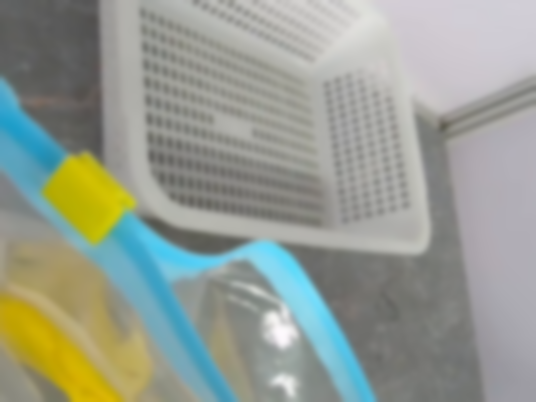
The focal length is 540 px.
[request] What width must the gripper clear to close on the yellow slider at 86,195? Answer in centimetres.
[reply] 1.4
